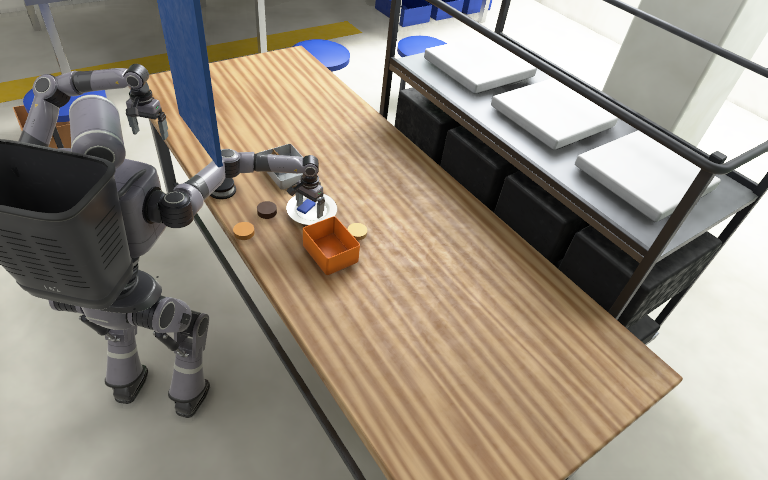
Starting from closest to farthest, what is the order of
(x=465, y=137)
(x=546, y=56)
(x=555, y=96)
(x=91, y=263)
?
(x=91, y=263) < (x=555, y=96) < (x=465, y=137) < (x=546, y=56)

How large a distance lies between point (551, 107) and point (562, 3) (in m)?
4.689

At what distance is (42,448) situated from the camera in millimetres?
2188

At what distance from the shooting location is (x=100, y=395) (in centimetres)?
237.4

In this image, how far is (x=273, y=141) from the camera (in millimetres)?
2429

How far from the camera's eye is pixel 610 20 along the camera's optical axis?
576.8 cm

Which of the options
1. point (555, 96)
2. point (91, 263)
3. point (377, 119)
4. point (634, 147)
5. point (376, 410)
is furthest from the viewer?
point (377, 119)

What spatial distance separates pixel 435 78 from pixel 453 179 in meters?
0.499

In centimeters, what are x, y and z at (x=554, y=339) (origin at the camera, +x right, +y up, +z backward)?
(57.6, -33.6, -178.9)

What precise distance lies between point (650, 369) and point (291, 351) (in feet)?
5.287

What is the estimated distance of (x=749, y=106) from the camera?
494.4 cm

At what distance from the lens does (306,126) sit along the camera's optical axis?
8.340 feet

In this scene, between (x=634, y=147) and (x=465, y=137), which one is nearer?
(x=634, y=147)

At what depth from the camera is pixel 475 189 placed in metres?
2.502

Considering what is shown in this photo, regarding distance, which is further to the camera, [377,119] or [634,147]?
[377,119]

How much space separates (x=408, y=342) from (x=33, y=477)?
1641 millimetres

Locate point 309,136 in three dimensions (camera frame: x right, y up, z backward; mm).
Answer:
(-349, 485, -2486)

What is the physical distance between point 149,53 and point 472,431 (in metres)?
4.408

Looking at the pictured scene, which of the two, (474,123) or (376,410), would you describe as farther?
(474,123)

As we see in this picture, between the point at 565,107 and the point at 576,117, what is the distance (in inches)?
3.16

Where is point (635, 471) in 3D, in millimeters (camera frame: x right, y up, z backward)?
(1127, -1037, -2374)

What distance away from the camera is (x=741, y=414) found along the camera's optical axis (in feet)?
8.654

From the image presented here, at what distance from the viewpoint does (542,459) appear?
1.488 m
